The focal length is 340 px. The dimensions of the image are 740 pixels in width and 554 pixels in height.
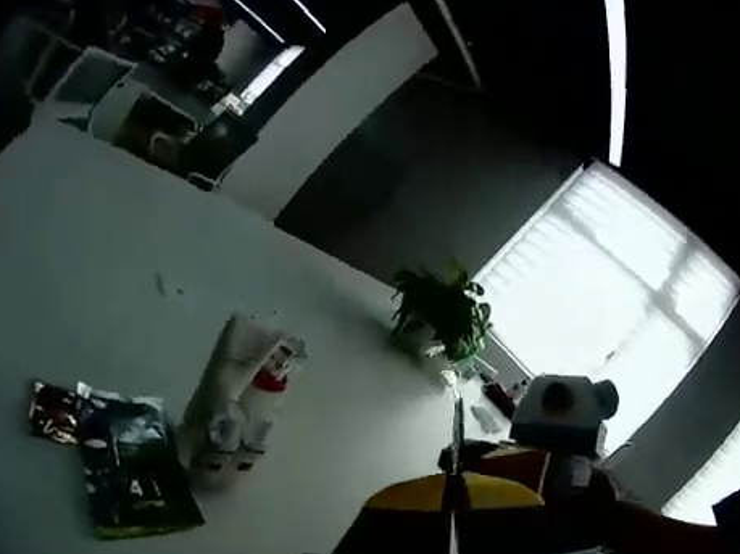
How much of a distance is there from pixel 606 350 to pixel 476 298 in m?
1.507

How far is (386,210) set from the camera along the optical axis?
3302 millimetres

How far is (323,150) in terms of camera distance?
2.959 m

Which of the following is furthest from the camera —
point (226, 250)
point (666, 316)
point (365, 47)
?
point (365, 47)

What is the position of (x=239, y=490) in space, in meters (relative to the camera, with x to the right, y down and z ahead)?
(-0.157, 0.224, 0.303)

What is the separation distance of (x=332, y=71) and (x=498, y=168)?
1697mm

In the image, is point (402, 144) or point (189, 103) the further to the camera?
point (402, 144)

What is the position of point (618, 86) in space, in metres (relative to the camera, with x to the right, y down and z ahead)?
(1.318, -1.177, 1.335)

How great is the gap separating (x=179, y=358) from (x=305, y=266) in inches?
28.95

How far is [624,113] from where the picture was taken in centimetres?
148.4

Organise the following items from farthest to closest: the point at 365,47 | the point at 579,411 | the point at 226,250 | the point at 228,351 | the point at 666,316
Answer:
the point at 365,47
the point at 666,316
the point at 226,250
the point at 228,351
the point at 579,411

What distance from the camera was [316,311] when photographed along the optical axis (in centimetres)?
89.5

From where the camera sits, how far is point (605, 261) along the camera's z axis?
7.061 ft

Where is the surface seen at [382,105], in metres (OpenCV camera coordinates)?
(0.073, -2.168, 3.915)

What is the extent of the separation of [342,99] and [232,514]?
3.034 metres

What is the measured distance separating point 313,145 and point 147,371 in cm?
284.8

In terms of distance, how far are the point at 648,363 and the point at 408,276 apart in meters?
1.983

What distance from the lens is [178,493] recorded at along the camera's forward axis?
9.53 inches

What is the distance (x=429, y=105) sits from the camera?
138.38 inches

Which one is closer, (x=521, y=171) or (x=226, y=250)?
(x=226, y=250)

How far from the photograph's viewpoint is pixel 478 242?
8.833 ft

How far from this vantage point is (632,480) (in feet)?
4.871

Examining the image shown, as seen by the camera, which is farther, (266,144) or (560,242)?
(266,144)
